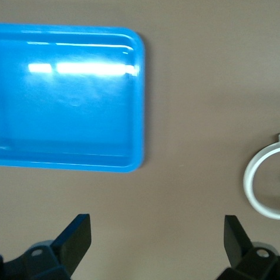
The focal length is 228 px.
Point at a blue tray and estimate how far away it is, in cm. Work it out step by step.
Pixel: (136, 104)
Edge pixels: (59, 169), (65, 25)
Size in pixels = √((65 - 59)² + (169 - 25)²) = 144 px
Real size ≈ 26.7 cm
Distance = focal length × real size / size in pixels = 228 × 26.7 / 144 = 42.3 cm
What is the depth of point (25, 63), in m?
0.428
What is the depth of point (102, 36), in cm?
39.5
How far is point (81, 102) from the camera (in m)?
0.446
